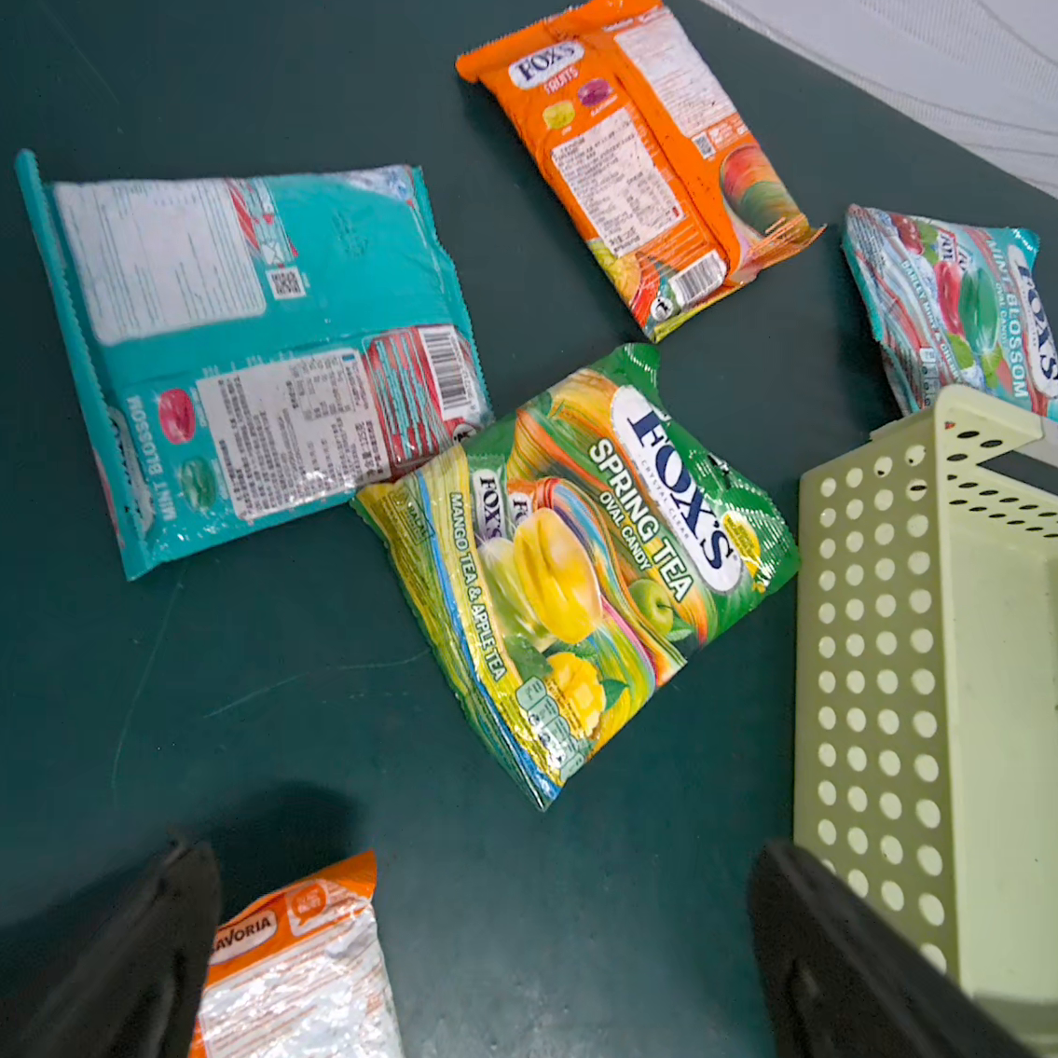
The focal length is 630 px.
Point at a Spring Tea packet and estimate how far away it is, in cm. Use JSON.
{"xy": [583, 545], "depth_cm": 25.8}
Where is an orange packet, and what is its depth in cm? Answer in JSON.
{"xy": [639, 141], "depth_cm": 31.2}
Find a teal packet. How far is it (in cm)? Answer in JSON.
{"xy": [261, 308], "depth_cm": 23.0}
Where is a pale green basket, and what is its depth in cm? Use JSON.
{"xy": [1044, 790], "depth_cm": 33.4}
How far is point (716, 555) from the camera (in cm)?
27.8
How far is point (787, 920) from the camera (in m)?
0.086
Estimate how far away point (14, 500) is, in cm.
21.1
